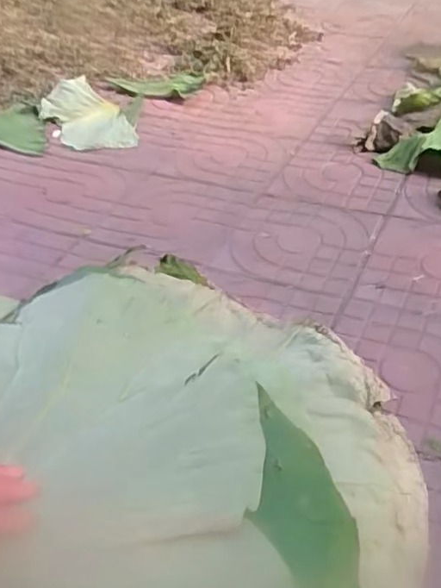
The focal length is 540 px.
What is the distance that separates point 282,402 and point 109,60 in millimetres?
1807

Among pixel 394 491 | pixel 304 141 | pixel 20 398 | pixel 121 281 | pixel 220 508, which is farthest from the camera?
pixel 304 141

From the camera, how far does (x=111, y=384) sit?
497mm

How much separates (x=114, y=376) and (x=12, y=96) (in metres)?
1.55

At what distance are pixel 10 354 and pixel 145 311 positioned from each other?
0.444 feet

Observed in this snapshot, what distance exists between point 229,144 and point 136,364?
45.43 inches

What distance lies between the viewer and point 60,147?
1583 millimetres

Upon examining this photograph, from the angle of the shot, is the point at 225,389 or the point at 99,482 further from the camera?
the point at 225,389

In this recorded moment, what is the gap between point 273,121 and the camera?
5.389ft

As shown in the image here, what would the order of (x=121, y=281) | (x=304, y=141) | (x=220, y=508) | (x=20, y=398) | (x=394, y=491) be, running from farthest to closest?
(x=304, y=141) > (x=121, y=281) > (x=20, y=398) > (x=394, y=491) > (x=220, y=508)

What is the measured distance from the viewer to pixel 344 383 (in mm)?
473

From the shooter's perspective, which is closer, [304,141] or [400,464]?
[400,464]

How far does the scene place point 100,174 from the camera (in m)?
1.47

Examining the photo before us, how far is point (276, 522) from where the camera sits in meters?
0.38

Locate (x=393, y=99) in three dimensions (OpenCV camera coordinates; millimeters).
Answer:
(501, -532, 1640)

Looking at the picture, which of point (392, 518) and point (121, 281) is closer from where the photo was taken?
point (392, 518)

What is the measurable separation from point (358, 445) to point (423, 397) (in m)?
0.43

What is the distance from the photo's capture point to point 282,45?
210.7cm

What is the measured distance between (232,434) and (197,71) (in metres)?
1.67

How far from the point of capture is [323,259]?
1.12 metres

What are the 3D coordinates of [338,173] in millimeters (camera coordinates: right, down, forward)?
(296, -277, 1380)

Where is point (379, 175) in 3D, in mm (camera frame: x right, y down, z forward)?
(392, -272, 1364)

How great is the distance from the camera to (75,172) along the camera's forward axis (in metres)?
1.48
